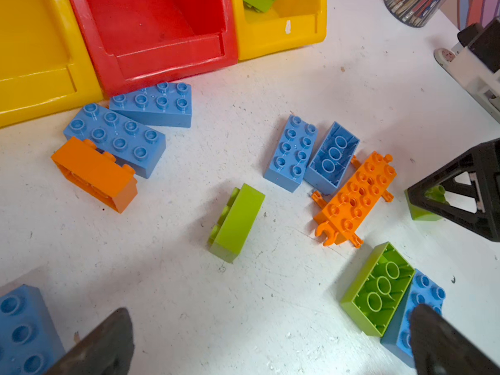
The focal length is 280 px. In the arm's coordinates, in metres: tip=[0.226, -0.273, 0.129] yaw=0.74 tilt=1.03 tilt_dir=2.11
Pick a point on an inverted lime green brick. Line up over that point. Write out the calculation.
Inverted lime green brick: pixel (379, 288)
Spot straight below the gripper: (212, 331)
Error right in the image ≈ 0.125 m
Error up in the image ≈ 0.028 m
Image right, in the arm's axes = (cos(yaw), sin(yaw)) = (cos(0.74), sin(0.74)) = (0.738, 0.674)
Image up, in the arm's axes = (-sin(yaw), cos(yaw)) = (-0.674, 0.738)
Move = error right × image right + error up × image up = 0.125 × (0.738, 0.674) + 0.028 × (-0.674, 0.738) = (0.073, 0.105) m
Target = tip + move = (0.226, -0.273) + (0.073, 0.105) = (0.299, -0.168) m
Length of the move = √(0.073² + 0.105²) = 0.128 m
Lined up already (within 0.02 m)? 0.128 ≥ 0.02, so no
